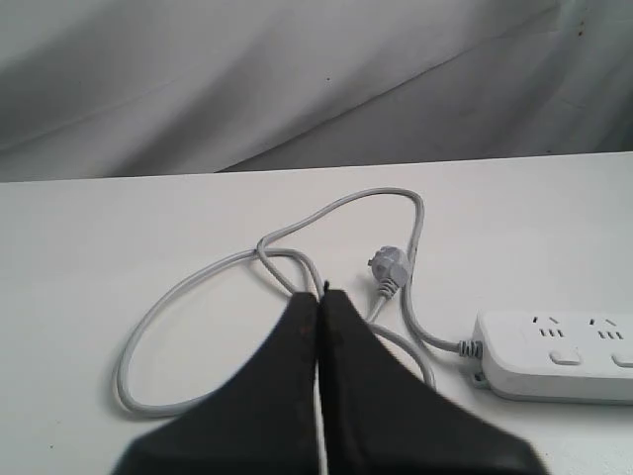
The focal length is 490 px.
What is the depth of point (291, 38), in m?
0.753
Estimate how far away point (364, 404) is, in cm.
6.8
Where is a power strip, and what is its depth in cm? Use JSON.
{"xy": [541, 355], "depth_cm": 32.1}
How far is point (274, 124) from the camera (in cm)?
81.1
